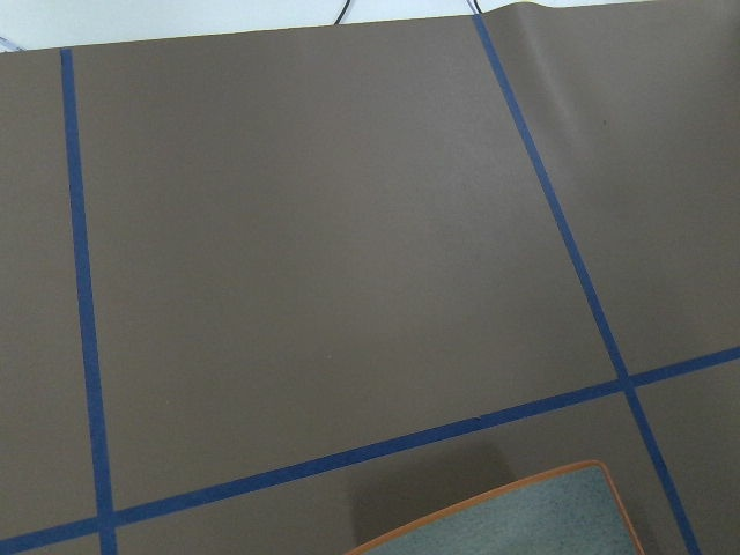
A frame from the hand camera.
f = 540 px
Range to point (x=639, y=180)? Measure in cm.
52.2 centimetres
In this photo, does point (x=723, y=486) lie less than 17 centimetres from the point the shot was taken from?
no
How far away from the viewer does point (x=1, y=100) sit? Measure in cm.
45.0 centimetres
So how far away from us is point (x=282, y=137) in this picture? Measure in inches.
18.8 inches
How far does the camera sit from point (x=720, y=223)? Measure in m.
0.519 metres
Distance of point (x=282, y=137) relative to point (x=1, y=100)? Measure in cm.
23.6 centimetres
